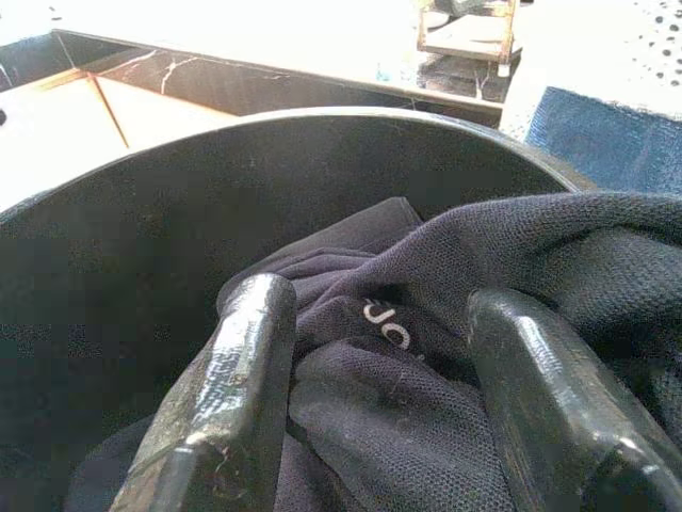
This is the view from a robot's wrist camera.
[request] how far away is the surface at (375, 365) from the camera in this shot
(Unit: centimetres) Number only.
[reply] 11
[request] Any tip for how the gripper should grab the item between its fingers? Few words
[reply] pinch a fold, lift slowly
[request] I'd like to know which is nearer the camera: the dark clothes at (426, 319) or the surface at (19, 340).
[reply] dark clothes at (426, 319)
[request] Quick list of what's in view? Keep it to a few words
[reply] gripper fingers, dark fabric, black round container, blue cloth
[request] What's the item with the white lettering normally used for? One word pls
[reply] wearing
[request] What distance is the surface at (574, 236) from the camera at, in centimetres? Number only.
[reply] 8
